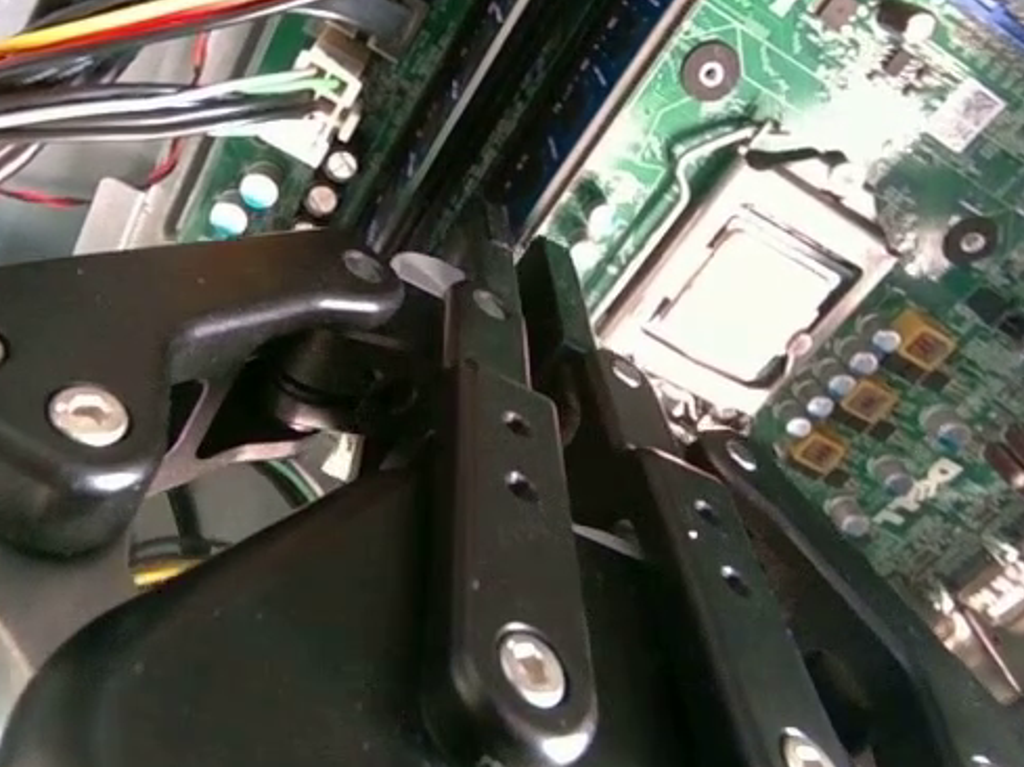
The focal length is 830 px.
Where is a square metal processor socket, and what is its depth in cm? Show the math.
Location: (746, 283)
Edge pixels: (664, 379), (823, 195)
Apparent size = sqrt((823 - 664)^2 + (379 - 195)^2) = 243 px
Physical size: about 5.4 cm
Depth = focal length * physical size / apparent size = 830 * 5.4 / 243 = 18.4 cm
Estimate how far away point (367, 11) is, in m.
0.128
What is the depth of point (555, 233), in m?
0.185
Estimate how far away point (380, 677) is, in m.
0.068
